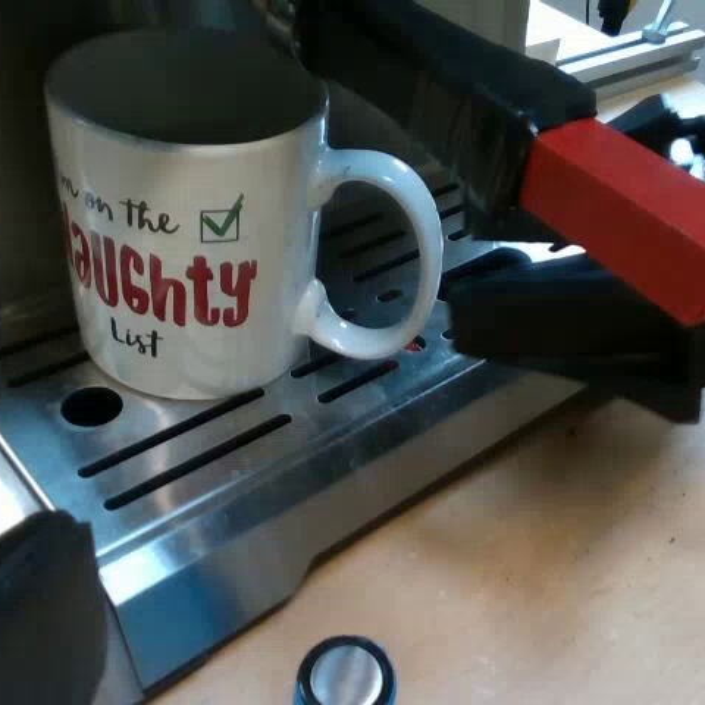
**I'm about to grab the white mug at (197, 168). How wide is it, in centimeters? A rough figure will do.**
about 11 centimeters

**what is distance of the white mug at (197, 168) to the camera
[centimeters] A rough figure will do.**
about 24 centimeters

